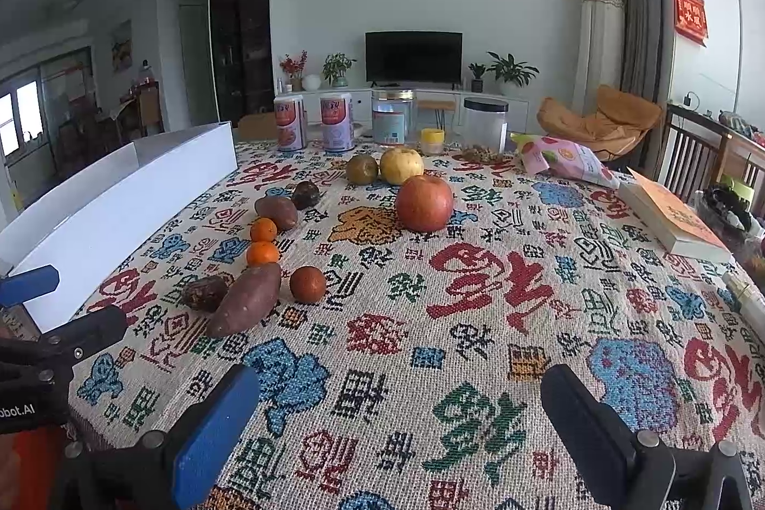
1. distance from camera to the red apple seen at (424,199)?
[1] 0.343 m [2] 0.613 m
1
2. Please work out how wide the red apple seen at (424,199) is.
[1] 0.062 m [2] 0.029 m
1
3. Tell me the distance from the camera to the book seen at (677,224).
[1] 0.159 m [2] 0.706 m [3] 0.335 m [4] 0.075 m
3
